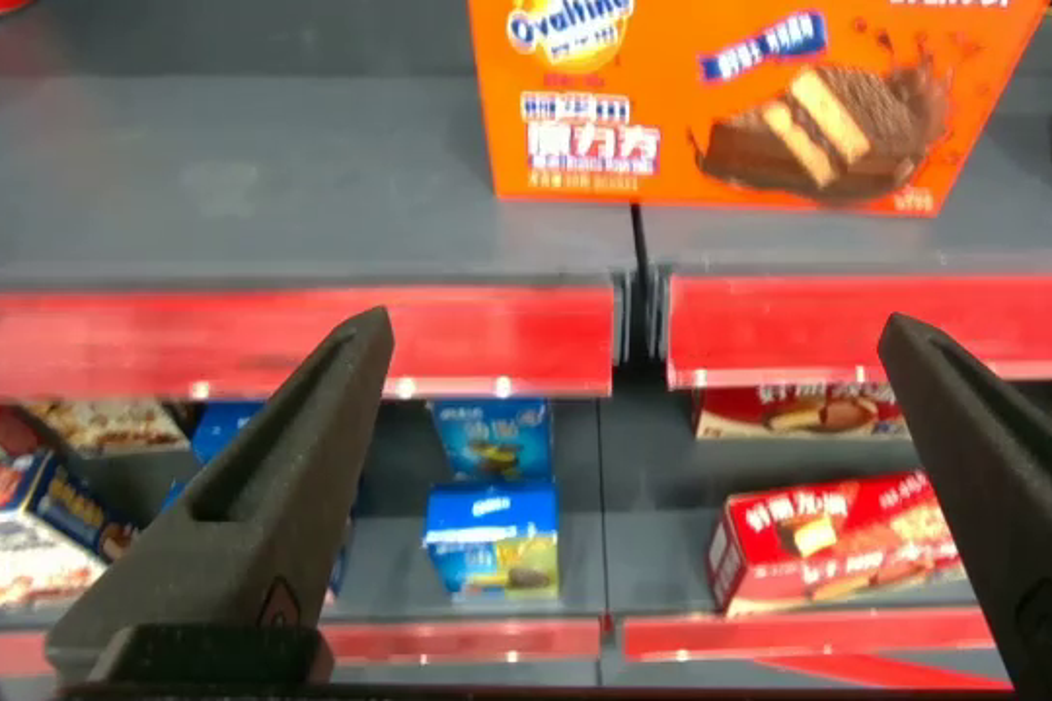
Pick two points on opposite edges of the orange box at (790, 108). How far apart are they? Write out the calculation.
Actual size ~ 17.1 cm
Endpoints: (484, 108), (992, 108)
Size in pixels = 992 - 484 = 508 px
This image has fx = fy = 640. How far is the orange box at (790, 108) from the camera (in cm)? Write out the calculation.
Distance from the camera = focal length * actual size / size in pixels = 640 * 17.1 / 508 = 21.5 cm
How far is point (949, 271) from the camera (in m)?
0.233
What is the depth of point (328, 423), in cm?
9.2
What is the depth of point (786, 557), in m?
0.464
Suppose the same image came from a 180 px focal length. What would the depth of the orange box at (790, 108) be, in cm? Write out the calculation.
Distance from the camera = focal length * actual size / size in pixels = 180 * 17.1 / 508 = 6.1 cm
